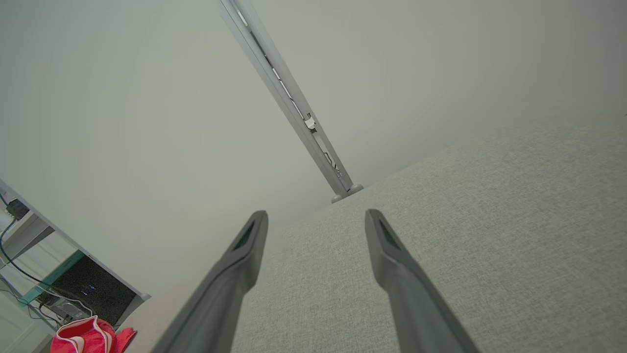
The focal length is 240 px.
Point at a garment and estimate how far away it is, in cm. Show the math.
Position in the image: (85, 336)
Edges: (56, 334), (134, 334)
Size in the image = 134 − 56 = 78 px
Physical size ≈ 15.1 cm
Depth = focal length × physical size ÷ size in the image = 240 × 15.1 ÷ 78 = 46.5 cm
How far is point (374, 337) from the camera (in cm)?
21.8
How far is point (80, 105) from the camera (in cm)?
68.1
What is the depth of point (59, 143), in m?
0.739
